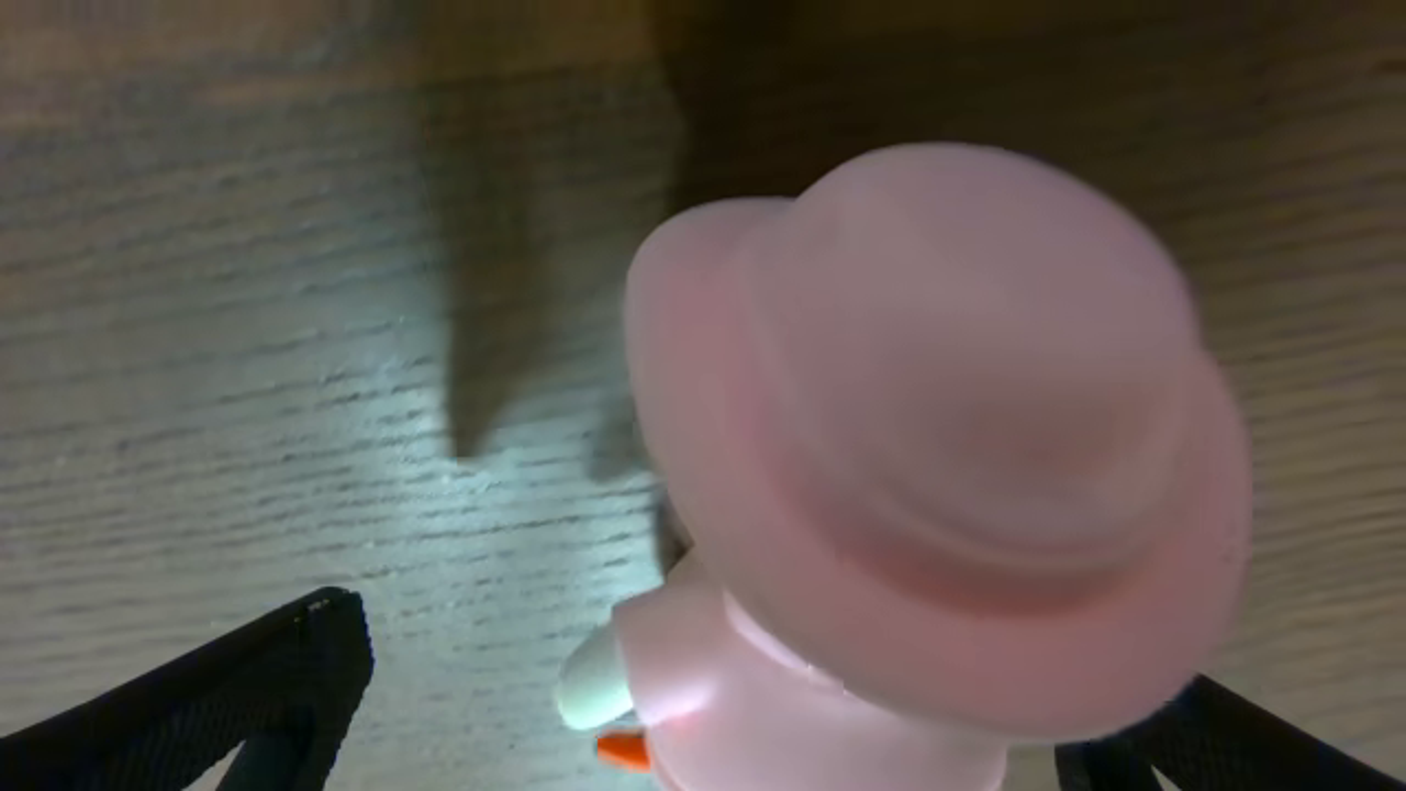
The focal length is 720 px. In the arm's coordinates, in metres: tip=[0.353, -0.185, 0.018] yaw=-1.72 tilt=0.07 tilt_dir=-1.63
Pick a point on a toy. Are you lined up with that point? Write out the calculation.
Toy: at (943, 462)
Where the gripper would land: (695, 654)
Error right in the picture ≈ 0.025 m
Error up in the picture ≈ 0.033 m
Picture right, in the arm's axes = (cos(yaw), sin(yaw)) = (cos(-1.72), sin(-1.72)) = (-0.149, -0.989)
Picture up, in the arm's axes = (-sin(yaw), cos(yaw)) = (0.989, -0.149)
Move = error right × picture right + error up × picture up = 0.025 × (-0.149, -0.989) + 0.033 × (0.989, -0.149) = (0.029, -0.030) m
Goal = tip + move = (0.353, -0.185) + (0.029, -0.030) = (0.382, -0.215) m
Length of the move = √(0.029² + (-0.030)²) = 0.042 m
Lined up (within 0.02 m)? 0.042 ≥ 0.02, so no
